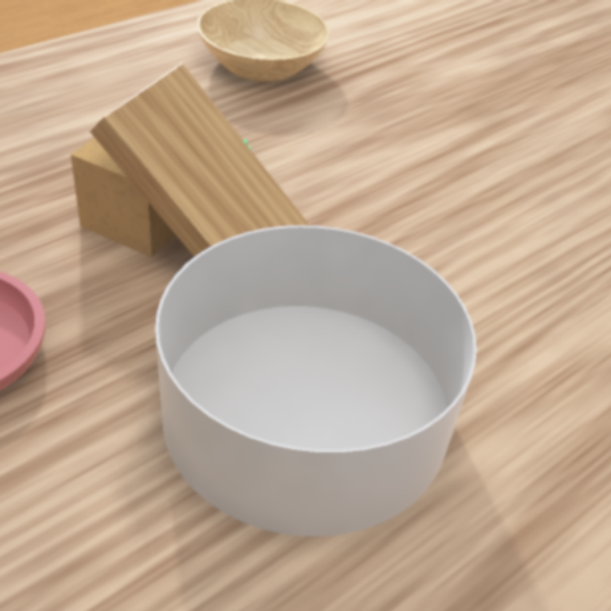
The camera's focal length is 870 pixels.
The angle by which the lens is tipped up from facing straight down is 47 deg.
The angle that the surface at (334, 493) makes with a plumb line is 1 deg.
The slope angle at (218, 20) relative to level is 59 deg.
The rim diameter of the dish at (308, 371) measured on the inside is 138 millimetres.
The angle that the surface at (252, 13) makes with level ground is 58 deg.
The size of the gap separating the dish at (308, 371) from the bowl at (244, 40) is 230 millimetres.
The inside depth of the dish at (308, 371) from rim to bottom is 53 millimetres.
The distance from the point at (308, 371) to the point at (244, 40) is 356 millimetres.
